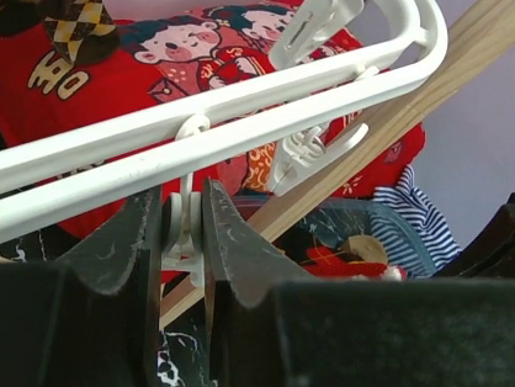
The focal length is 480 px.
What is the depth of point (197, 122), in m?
0.130
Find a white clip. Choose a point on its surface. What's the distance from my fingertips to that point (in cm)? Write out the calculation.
Where the fingertips would meet: at (186, 190), depth ≈ 14.9 cm
White clip: at (329, 9), depth ≈ 20.0 cm
Forward = object depth - fingertip depth = 20.0 - 14.9 = 5.1 cm
Right of the fingertips ≈ 5.9 cm
Down from the fingertips ≈ -6.9 cm
Straight-line distance = √(forward² + right² + down²) = √(5.1² + 5.9² + (-6.9)²) = 10.4 cm
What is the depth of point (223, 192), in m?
0.127
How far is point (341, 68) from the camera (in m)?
0.158
